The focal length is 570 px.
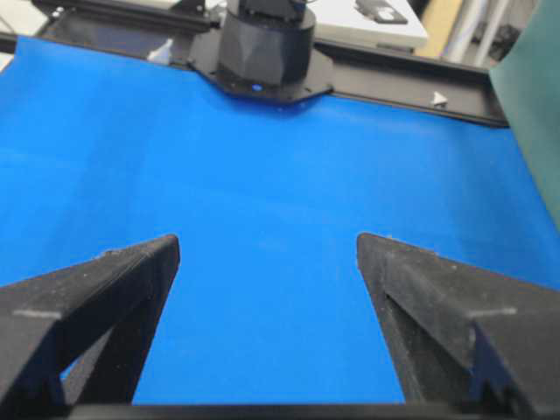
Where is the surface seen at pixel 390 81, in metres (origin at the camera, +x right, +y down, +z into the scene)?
(0.170, -0.203, 0.848)

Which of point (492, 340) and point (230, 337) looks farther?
point (230, 337)

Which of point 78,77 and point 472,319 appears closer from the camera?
point 472,319

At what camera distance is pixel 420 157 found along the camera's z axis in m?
0.71

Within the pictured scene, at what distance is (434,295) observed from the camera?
10.3 cm

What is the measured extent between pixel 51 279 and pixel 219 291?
1.304 ft

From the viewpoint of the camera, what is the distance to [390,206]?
63.6 cm

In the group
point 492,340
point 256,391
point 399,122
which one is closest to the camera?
point 492,340

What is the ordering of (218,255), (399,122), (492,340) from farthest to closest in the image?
(399,122)
(218,255)
(492,340)

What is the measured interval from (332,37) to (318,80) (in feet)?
1.08

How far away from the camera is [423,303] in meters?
0.11

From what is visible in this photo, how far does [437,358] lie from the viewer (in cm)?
12.2

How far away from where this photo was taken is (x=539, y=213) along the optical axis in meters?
0.67

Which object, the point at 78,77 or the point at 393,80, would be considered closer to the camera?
the point at 78,77

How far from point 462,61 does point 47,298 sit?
2.56 metres

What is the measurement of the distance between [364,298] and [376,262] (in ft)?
1.32

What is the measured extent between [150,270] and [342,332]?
390mm

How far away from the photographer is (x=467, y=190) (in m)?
0.68

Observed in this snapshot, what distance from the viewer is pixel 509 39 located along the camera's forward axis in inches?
96.93

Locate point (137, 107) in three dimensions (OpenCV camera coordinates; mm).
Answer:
(-165, -131, 676)

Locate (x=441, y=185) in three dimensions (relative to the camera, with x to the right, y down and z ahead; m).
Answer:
(0.196, -0.038, 0.678)

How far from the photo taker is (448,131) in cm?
76.7
